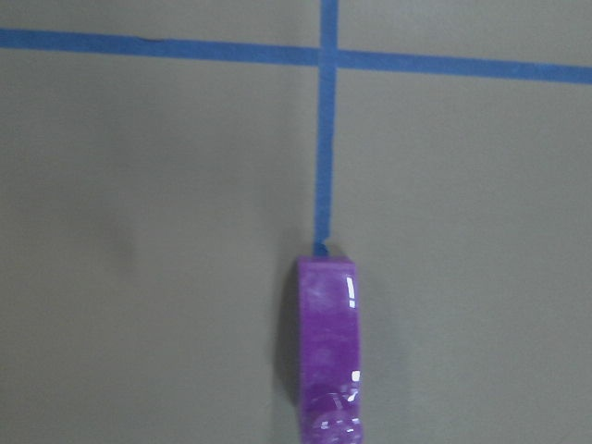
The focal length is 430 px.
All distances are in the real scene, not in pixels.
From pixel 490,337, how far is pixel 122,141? About 24.9 centimeters.
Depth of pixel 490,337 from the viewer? About 26.9 centimeters.
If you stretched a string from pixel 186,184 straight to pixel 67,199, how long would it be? About 6.6 centimeters.
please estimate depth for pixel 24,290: About 24.3 centimeters.
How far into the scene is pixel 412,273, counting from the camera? About 26.0 centimeters.
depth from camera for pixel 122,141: About 23.8 centimeters.
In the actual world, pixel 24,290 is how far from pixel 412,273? About 22.4 centimeters.
